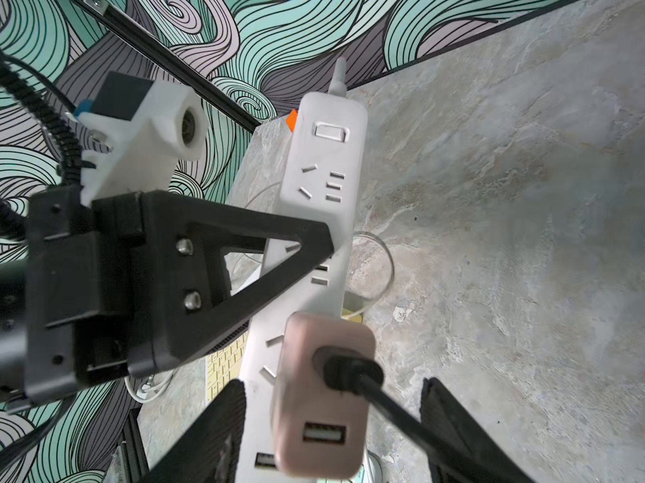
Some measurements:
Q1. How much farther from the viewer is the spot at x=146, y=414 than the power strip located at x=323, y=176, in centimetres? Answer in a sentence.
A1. From the viewpoint, the spot at x=146, y=414 is farther than the power strip located at x=323, y=176 by approximately 44.5 centimeters.

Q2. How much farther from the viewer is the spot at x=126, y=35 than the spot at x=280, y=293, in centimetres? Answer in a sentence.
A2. From the viewpoint, the spot at x=126, y=35 is farther than the spot at x=280, y=293 by approximately 45.4 centimeters.

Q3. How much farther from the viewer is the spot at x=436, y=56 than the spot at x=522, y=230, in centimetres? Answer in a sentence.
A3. From the viewpoint, the spot at x=436, y=56 is farther than the spot at x=522, y=230 by approximately 12.8 centimeters.

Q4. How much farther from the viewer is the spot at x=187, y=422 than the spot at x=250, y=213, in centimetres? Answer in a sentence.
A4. From the viewpoint, the spot at x=187, y=422 is farther than the spot at x=250, y=213 by approximately 34.0 centimeters.

